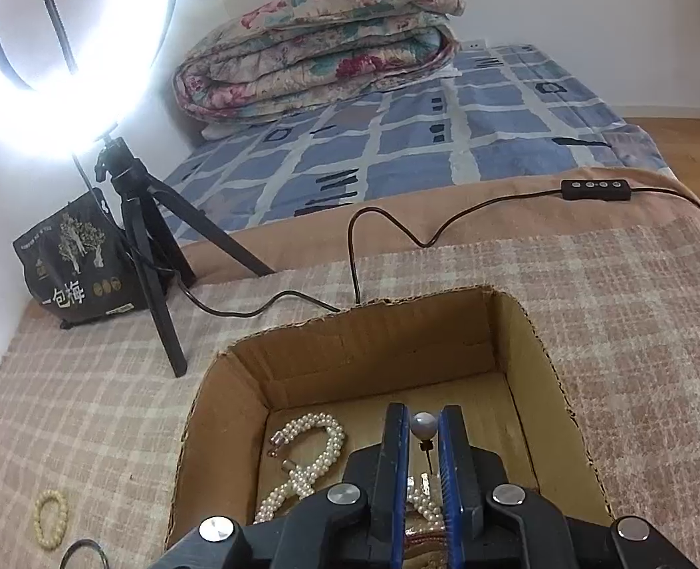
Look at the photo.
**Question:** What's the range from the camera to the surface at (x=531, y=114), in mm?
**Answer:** About 585 millimeters.

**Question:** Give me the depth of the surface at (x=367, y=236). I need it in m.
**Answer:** Roughly 0.391 meters.

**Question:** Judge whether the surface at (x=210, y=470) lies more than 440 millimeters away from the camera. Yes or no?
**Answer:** No

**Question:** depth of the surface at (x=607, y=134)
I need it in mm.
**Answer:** Depth: 458 millimeters.

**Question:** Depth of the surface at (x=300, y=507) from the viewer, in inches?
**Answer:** The camera is 2.7 inches from the surface at (x=300, y=507).

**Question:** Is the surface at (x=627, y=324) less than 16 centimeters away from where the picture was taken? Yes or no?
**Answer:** No

